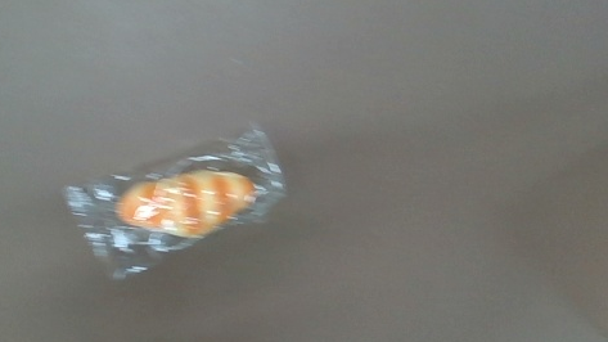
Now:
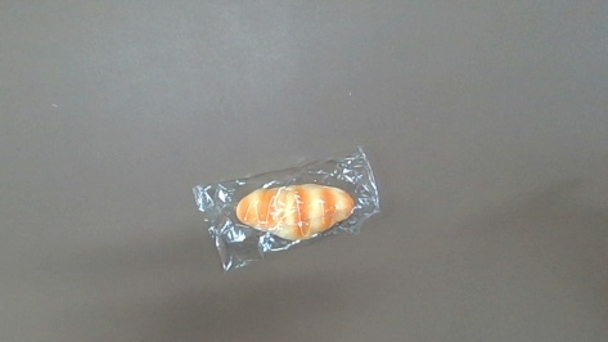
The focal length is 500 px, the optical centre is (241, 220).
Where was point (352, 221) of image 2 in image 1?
[255, 209]
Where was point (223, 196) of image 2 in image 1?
[101, 195]
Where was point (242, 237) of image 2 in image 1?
[129, 239]
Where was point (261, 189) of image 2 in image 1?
[145, 183]
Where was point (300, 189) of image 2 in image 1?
[189, 180]
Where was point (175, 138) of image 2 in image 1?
[35, 132]
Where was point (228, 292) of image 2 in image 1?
[125, 300]
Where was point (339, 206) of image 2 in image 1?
[236, 195]
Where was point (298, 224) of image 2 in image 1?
[192, 220]
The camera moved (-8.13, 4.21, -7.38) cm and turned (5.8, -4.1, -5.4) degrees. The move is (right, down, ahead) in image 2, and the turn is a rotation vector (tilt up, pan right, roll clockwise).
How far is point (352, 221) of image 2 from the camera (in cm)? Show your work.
In image 1: (255, 209)
Lens distortion: small
Corrected for the turn = (255, 209) rotated by (-5.8, 4.1, 5.4) degrees = (290, 263)
Shift in x = 290 - 352 = -62 px
Pixels from centre = 290 - 241 = 49 px
Depth = (focal length · move right - pixels from centre · move ahead) / shift = (500 · (-8.13) - 49 · (-7.38)) / (-62) = (-4065 - (-361.62)) / (-62) = -3703.38 / (-62) = 59.7 cm
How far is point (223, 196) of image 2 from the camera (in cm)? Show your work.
In image 1: (101, 195)
Lens distortion: small
Corrected for the turn = (101, 195) rotated by (-5.8, 4.1, 5.4) degrees = (140, 234)
Shift in x = 140 - 223 = -83 px
Pixels from centre = 140 - 241 = -101 px
Depth = (focal length · move right - pixels from centre · move ahead) / shift = (500 · (-8.13) - (-101) · (-7.38)) / (-83) = (-4065 - 745.38) / (-83) = -4810.38 / (-83) = 58.0 cm
